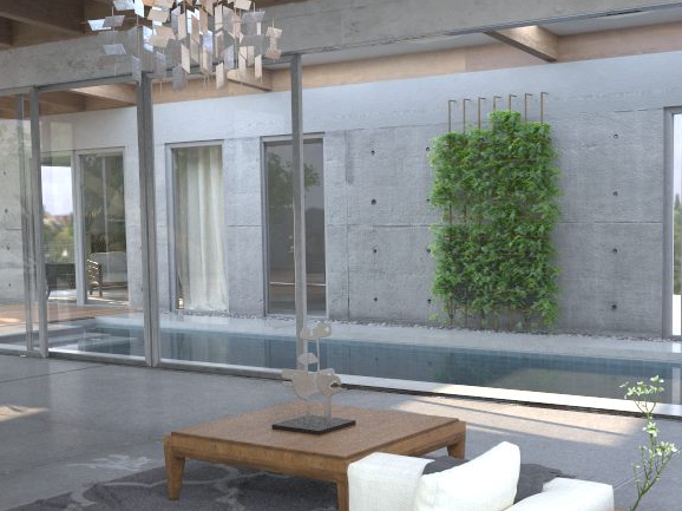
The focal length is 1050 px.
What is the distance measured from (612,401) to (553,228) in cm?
451

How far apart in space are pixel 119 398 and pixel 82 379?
45.7 inches

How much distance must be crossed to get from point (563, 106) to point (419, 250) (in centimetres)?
253

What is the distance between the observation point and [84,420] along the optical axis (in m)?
7.32

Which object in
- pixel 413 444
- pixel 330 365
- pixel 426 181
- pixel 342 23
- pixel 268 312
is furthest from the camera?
pixel 426 181

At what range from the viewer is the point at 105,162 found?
10.2 m

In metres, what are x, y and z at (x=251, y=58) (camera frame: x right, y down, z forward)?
(-0.38, -0.84, 4.53)

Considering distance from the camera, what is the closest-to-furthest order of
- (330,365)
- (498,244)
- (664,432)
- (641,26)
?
1. (664,432)
2. (330,365)
3. (641,26)
4. (498,244)

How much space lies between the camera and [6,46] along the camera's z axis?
35.1ft

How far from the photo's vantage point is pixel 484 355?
1069cm

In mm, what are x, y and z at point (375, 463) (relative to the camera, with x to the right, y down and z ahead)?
(125, 746, 3727)

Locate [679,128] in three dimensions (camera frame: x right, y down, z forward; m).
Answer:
(3.59, -1.35, 11.06)

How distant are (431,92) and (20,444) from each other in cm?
762

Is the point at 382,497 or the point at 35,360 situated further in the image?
the point at 35,360

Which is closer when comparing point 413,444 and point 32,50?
point 413,444

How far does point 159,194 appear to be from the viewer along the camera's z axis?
9.76 meters

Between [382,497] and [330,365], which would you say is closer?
[382,497]

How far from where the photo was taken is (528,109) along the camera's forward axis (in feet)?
39.4

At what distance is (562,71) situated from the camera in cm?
1175

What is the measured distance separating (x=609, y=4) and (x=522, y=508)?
4758 millimetres

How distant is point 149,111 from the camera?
32.1 feet

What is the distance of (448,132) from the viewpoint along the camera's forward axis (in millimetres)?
12390

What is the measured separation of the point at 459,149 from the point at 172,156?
403 cm
